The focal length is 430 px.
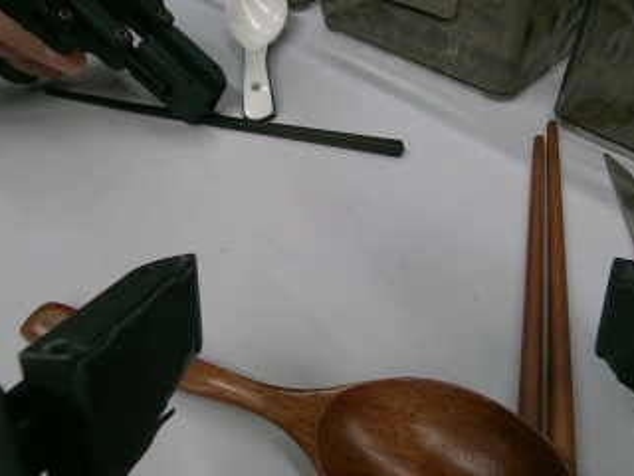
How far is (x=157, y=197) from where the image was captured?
8.26 inches

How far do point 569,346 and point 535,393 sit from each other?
20mm

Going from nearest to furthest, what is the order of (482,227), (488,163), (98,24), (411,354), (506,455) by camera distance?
(506,455), (411,354), (482,227), (488,163), (98,24)

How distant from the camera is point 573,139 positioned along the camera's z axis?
187 mm

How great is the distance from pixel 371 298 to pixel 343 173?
6.8 centimetres

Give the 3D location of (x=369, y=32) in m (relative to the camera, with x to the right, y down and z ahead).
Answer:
(0.032, -0.125, 0.259)

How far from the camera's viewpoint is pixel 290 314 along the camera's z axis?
0.156m

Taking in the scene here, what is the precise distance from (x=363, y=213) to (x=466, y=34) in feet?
0.350

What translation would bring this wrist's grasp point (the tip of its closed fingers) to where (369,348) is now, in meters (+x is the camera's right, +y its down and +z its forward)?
(-0.001, 0.030, 0.031)

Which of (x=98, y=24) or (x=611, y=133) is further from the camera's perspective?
(x=98, y=24)

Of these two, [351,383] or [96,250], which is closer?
[351,383]

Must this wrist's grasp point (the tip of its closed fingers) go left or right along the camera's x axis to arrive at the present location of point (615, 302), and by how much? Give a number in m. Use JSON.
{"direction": "right", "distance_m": 0.036}

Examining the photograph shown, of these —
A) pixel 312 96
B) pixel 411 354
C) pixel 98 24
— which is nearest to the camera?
pixel 411 354

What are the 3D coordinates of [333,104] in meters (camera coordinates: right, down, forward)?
(0.010, -0.073, 0.235)

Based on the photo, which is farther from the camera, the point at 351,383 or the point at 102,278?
the point at 102,278

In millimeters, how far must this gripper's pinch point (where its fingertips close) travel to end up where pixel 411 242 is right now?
58

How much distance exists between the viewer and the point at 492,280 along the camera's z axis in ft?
0.489

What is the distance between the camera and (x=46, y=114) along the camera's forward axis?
0.916 ft

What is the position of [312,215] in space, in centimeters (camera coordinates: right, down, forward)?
(-0.2, -1.0, 18.5)

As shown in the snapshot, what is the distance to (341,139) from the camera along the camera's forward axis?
0.684ft

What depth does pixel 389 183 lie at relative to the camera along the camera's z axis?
18.9 cm

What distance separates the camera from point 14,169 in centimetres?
24.5

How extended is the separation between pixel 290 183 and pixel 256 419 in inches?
4.12

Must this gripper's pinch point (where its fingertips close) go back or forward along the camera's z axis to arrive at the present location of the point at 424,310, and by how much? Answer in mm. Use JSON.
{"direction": "forward", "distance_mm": 36}

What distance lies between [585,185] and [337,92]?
0.137 metres

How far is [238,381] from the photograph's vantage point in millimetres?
131

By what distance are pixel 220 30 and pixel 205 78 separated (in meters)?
0.113
